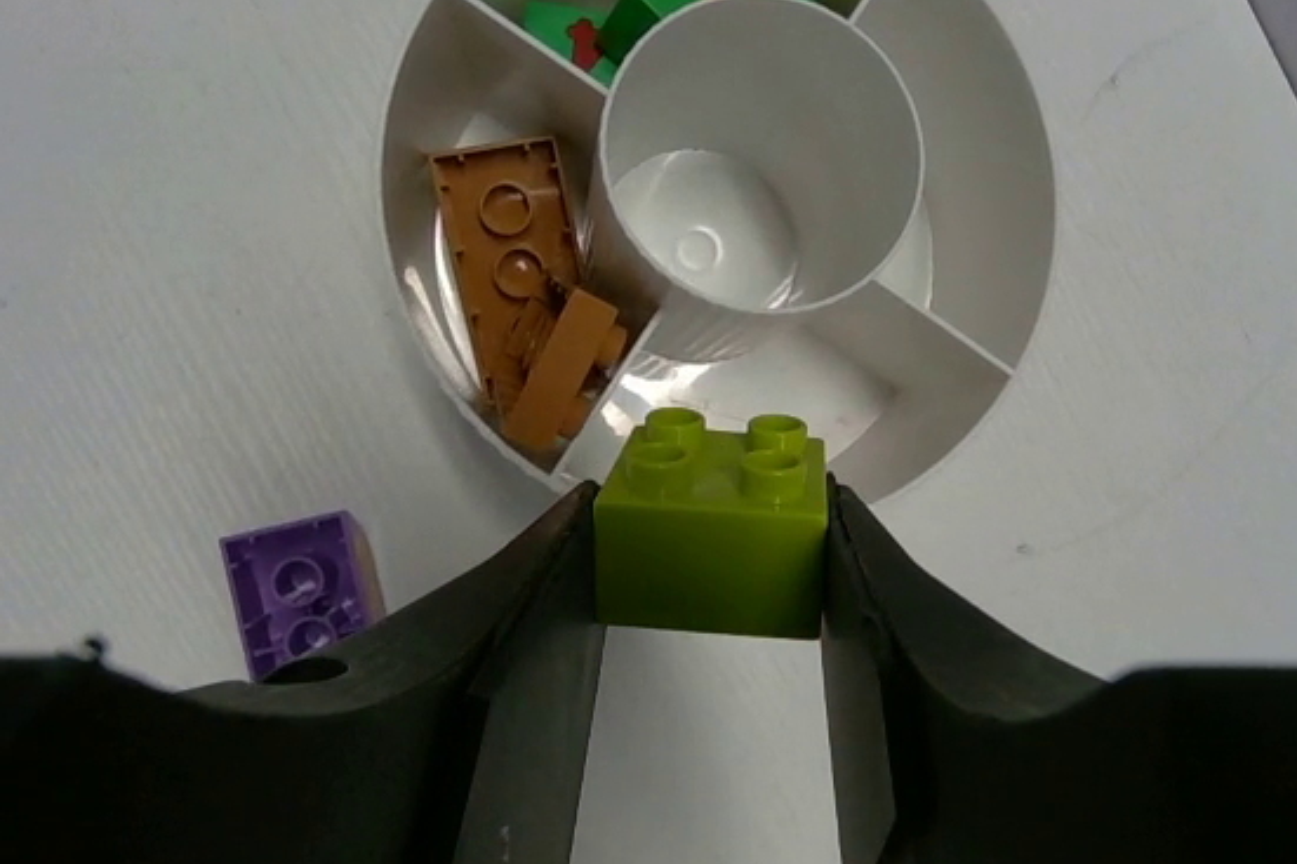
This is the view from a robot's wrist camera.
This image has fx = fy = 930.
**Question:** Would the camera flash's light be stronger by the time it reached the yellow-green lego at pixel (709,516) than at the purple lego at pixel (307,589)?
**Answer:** Yes

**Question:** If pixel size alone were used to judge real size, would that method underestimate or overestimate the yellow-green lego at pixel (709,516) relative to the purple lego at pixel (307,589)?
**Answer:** Overestimate

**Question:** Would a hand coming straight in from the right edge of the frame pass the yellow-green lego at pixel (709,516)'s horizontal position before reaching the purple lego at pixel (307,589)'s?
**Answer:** Yes

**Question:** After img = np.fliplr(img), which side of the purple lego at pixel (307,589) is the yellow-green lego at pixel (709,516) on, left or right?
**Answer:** Left

